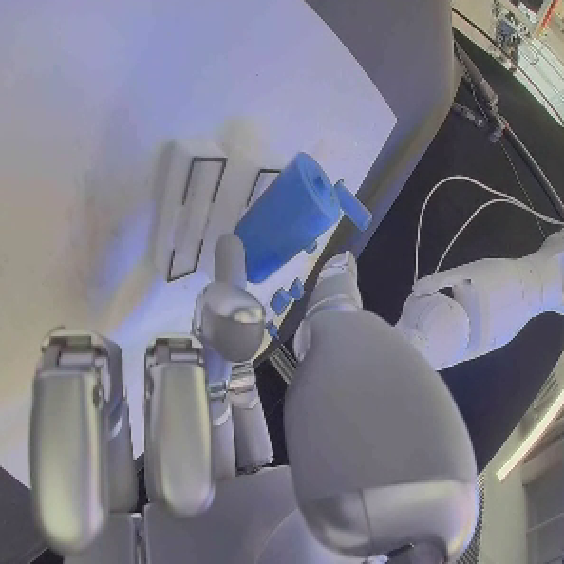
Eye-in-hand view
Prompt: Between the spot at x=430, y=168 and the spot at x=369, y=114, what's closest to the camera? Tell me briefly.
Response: It's the spot at x=369, y=114.

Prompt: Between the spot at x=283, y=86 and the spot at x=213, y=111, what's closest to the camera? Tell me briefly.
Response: It's the spot at x=213, y=111.

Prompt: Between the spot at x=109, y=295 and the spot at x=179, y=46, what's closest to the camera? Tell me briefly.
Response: It's the spot at x=179, y=46.

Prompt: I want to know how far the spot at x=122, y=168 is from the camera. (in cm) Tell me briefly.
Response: It's roughly 8.3 cm from the lens.

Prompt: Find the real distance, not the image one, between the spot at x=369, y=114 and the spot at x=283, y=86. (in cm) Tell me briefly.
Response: Somewhere around 13.1 cm.

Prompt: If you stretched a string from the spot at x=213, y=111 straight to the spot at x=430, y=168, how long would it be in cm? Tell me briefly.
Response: Roughly 71.2 cm in a straight line.

